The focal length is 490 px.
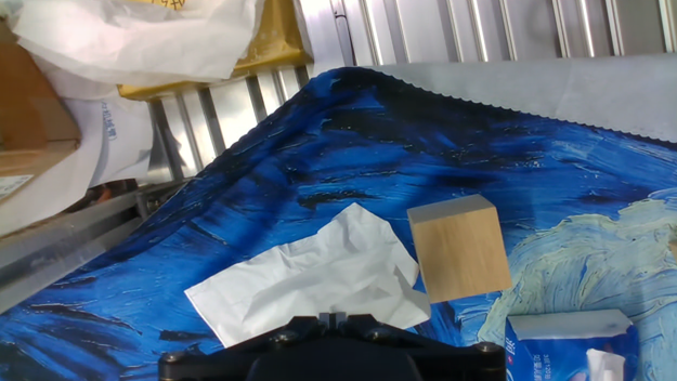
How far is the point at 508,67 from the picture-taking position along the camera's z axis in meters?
0.357

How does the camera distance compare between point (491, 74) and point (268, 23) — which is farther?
point (491, 74)

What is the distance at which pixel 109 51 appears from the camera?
28.1cm

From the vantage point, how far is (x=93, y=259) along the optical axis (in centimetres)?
31.4

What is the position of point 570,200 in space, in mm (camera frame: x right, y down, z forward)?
(185, 8, 392)

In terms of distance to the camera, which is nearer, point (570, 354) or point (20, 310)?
point (570, 354)

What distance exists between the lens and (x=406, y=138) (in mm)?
388

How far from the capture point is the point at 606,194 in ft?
1.280

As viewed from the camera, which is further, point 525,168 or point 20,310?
point 20,310

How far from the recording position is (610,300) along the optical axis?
40.4 cm

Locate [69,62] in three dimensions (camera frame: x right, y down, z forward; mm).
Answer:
(-156, -75, 286)

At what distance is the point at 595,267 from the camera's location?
39.9cm

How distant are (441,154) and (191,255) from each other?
22.2 centimetres

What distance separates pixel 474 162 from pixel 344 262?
13.1 cm

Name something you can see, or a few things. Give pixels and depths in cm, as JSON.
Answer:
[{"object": "metal slat table", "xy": [480, 28], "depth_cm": 37.7}, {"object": "white napkin", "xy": [315, 275], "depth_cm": 39.7}, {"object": "wooden cube", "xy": [457, 251], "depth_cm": 34.4}]

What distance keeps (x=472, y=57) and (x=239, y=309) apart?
27.7cm

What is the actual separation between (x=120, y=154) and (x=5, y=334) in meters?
0.199

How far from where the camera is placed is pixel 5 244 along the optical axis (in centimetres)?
24.3
